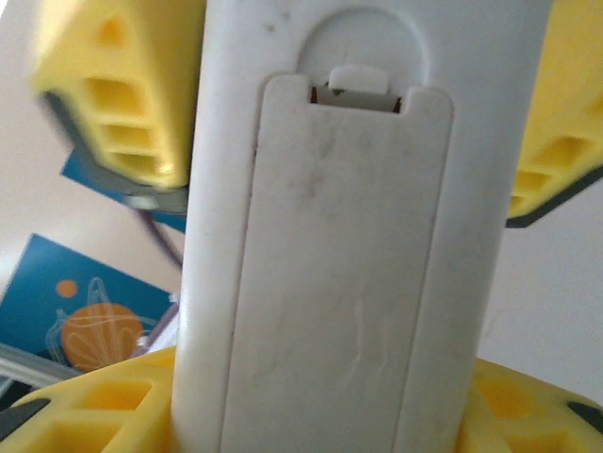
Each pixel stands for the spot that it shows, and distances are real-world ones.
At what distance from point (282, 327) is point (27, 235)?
58.2 centimetres

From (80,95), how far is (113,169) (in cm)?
2.4

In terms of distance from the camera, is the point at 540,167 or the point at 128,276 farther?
the point at 128,276

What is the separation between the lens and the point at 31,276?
51.2 centimetres

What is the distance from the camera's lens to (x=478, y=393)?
6.7 cm

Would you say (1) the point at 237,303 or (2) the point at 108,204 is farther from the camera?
(2) the point at 108,204

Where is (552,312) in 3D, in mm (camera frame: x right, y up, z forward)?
(344, -117, 499)

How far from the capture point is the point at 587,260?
48.8cm

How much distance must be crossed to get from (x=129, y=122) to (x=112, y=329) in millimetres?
550

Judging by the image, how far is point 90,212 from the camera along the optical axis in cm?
50.5

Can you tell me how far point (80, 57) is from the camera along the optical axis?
0.199 ft

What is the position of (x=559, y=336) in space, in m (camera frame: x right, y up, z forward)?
(0.337, -0.143, 0.476)

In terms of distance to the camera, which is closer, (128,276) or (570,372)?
(570,372)

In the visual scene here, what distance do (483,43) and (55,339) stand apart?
25.16 inches

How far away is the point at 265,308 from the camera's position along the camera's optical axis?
53 millimetres

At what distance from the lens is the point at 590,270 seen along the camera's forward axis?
48.0 centimetres

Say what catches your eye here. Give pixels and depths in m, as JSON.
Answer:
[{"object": "battery cover", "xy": [349, 284], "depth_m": 0.052}, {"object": "remote control", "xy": [221, 237], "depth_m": 0.053}]

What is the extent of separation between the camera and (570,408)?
6.1cm
